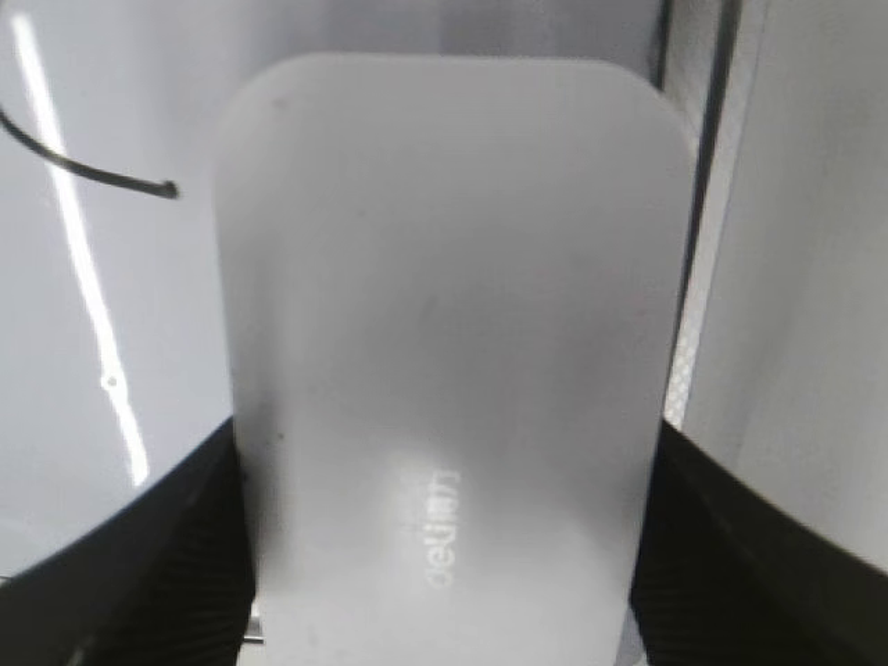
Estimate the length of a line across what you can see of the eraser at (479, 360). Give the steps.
Actual span ≈ 6.1 cm
Edges: (231, 360), (666, 360)
Span in the image = 666 - 231 = 435 px
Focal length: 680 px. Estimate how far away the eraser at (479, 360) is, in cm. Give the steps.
Depth = focal length × actual span / span in the image = 680 × 6.1 / 435 = 9.5 cm
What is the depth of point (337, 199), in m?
0.088
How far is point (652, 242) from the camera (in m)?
0.088
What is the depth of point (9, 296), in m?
0.169
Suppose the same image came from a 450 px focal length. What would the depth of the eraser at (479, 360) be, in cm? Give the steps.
Depth = focal length × actual span / span in the image = 450 × 6.1 / 435 = 6.3 cm
